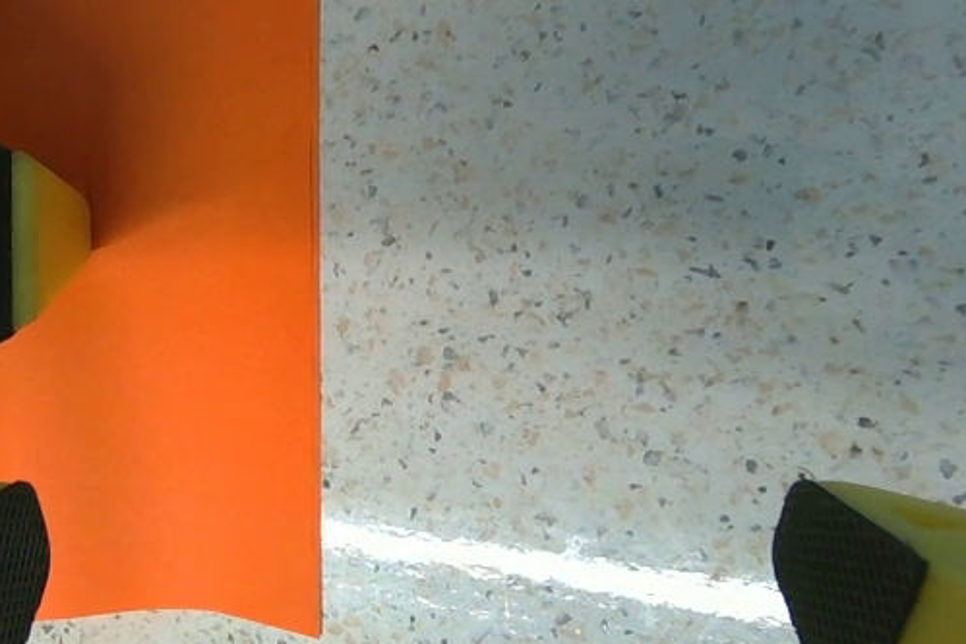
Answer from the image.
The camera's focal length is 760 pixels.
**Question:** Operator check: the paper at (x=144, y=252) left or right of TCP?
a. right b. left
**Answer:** b. left

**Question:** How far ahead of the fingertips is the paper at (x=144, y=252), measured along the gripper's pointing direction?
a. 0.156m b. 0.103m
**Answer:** b. 0.103m

